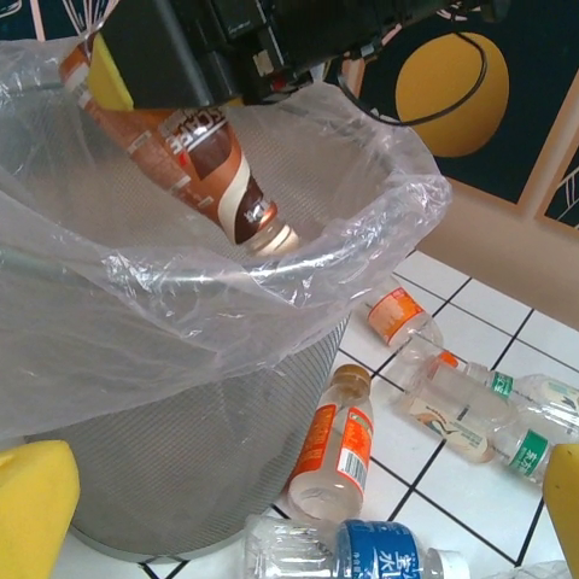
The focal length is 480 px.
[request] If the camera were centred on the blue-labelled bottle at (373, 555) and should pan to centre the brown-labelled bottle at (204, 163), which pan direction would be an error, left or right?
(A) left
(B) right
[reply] (B)
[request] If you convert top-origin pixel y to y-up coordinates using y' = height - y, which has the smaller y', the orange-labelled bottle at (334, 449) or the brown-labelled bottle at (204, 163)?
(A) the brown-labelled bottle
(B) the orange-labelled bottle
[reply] (B)
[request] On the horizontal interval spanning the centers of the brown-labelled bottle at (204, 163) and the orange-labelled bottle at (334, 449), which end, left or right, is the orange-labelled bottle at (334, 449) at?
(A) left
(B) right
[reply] (B)
